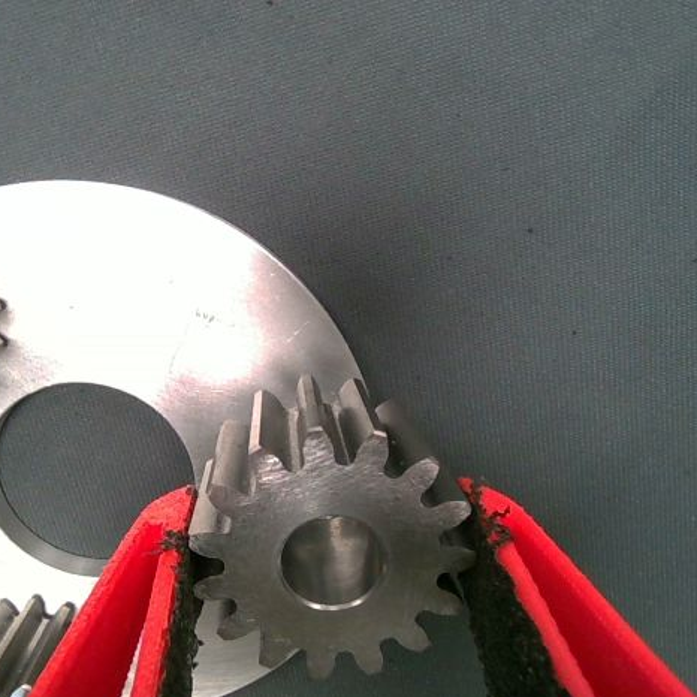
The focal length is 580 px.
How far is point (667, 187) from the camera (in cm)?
12.3
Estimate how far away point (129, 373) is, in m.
0.13
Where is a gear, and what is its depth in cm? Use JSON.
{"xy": [332, 552], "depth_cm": 8.9}
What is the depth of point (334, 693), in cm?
15.8
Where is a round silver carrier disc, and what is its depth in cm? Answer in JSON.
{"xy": [132, 292], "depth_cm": 12.2}
